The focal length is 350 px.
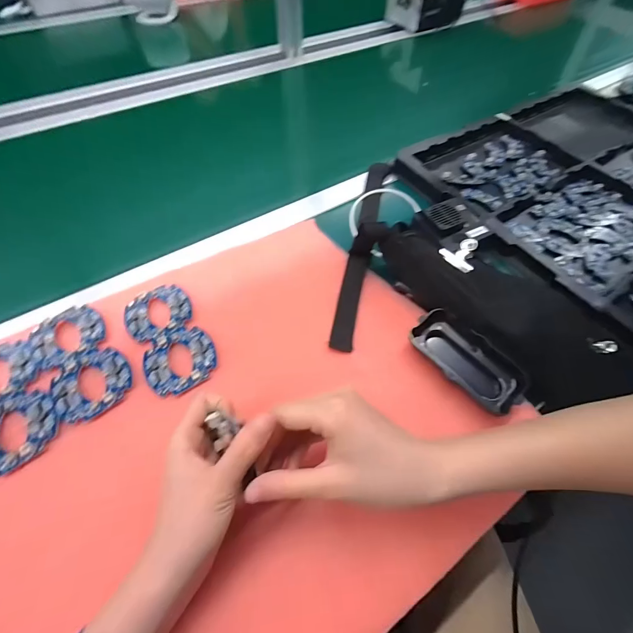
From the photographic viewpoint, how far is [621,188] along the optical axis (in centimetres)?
50.1

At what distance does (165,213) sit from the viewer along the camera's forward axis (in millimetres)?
1013

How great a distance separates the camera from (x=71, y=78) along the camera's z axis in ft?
3.786

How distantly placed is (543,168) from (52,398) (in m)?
0.709

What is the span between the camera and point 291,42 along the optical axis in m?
0.755

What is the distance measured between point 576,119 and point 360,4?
641 millimetres

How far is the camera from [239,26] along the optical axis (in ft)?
4.404

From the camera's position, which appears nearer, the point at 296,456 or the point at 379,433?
the point at 379,433

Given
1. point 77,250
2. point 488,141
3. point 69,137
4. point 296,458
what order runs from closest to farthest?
point 296,458 < point 488,141 < point 69,137 < point 77,250

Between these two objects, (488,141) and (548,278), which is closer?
(548,278)

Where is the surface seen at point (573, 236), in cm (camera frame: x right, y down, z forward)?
(35.3, -11.1, 45.9)

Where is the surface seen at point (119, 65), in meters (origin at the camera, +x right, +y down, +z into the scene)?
(-0.638, -0.816, 1.110)

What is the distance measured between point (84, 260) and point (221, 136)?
0.515 m

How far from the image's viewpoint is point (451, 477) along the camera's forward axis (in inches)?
9.42

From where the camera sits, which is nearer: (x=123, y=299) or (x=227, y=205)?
(x=123, y=299)

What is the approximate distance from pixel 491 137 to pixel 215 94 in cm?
71.7

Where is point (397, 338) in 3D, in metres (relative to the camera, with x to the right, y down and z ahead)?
(0.087, 0.022, 0.368)

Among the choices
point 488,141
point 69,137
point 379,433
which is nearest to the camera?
point 379,433

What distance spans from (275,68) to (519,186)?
24.41 inches

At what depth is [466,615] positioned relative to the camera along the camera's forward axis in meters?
0.435

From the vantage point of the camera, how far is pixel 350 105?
38.94 inches

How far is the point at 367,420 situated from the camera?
0.787 feet
